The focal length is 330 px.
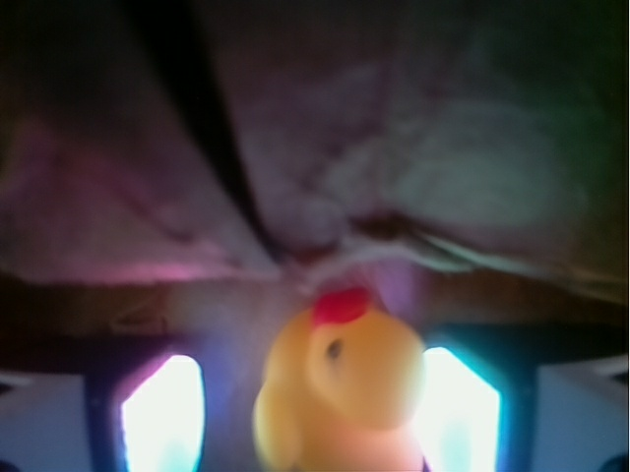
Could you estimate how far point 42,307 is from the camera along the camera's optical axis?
7.4 cm

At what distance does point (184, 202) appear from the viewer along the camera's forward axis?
77mm

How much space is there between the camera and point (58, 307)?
7.5 centimetres

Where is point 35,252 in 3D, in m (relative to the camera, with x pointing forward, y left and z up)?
(0.073, 0.063, -0.003)

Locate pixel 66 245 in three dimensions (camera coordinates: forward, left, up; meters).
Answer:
(0.074, 0.056, -0.001)

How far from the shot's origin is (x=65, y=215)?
0.243 ft

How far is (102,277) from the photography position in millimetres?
76

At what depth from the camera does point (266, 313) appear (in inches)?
3.19

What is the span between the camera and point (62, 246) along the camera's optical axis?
7.4 centimetres

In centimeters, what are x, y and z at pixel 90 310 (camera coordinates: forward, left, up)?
(7.6, 5.1, -1.7)

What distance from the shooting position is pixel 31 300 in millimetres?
74

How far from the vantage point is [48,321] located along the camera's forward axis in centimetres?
7.5
